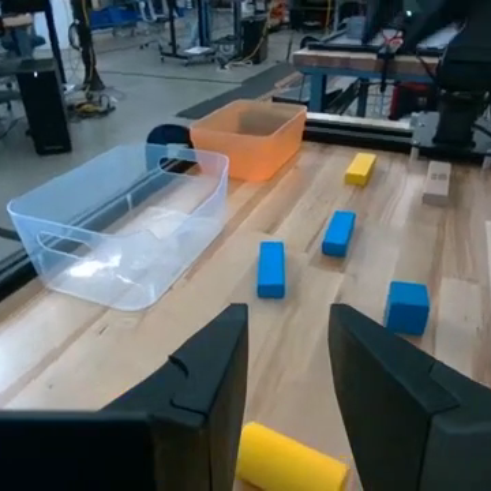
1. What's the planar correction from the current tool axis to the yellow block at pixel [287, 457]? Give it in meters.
right by 0.007 m / down by 0.133 m
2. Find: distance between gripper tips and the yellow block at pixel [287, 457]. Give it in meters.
0.160 m
